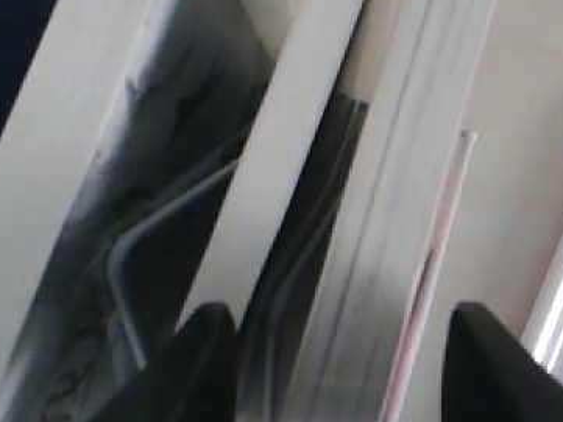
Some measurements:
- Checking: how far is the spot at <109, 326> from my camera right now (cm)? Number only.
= 17.4
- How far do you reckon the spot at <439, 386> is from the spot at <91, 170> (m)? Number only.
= 0.232
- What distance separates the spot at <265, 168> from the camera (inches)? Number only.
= 5.2
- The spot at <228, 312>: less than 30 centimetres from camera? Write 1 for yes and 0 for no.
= 1
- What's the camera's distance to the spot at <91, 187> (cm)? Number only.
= 14.3
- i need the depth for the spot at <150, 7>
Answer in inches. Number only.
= 5.7
